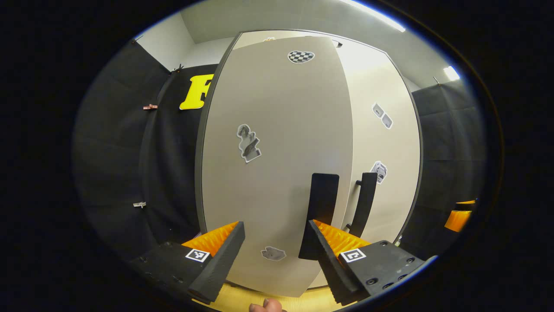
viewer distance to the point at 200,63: 70.6 cm
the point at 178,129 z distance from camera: 66.0 cm
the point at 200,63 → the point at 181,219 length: 129.1 cm
